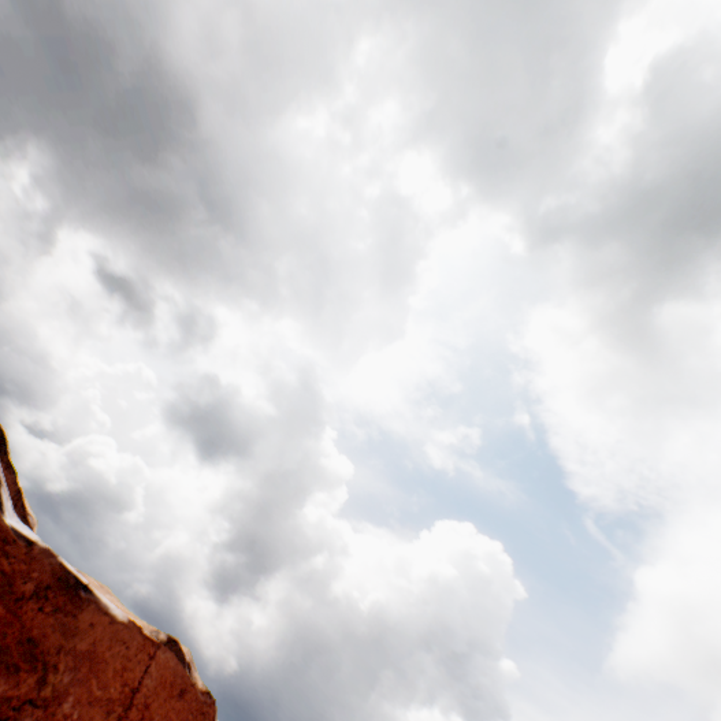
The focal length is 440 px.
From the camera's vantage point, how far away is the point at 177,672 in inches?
599

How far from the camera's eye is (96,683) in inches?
499

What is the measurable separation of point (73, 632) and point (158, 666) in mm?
3911

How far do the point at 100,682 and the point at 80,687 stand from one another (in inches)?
23.6

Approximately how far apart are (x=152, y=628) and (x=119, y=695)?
1985mm

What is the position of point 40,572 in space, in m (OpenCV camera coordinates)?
(-8.95, 5.96, 11.75)

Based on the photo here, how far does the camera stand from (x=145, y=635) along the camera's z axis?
14045 millimetres

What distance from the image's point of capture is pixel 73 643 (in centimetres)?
1200

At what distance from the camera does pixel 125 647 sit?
13314 mm

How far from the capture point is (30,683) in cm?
1146

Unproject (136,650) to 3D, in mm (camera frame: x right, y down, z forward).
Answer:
(-7318, 9474, 13656)

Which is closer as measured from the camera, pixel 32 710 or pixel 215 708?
pixel 32 710

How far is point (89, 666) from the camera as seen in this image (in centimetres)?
1245

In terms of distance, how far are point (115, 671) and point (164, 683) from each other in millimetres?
2341

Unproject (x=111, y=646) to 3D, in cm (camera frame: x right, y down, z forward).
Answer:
(-769, 885, 1292)

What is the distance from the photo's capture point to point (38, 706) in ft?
38.1

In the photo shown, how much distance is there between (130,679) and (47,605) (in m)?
4.17

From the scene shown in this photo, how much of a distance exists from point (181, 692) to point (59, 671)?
5.25 m

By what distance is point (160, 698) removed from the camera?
14.5m
